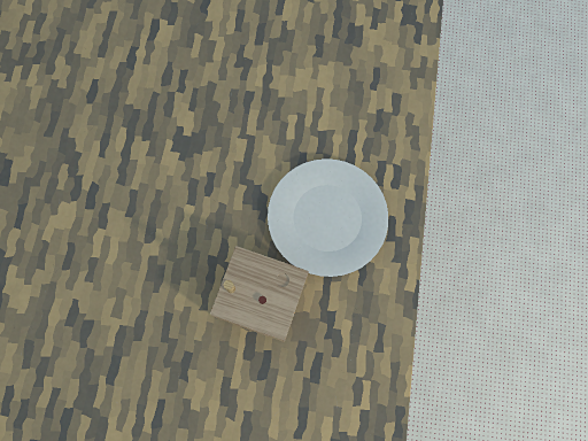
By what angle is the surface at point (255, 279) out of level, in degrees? about 0°
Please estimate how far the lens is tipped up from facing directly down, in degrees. about 14°
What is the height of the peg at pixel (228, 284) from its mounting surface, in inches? about 2 inches
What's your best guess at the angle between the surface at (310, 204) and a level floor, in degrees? about 0°
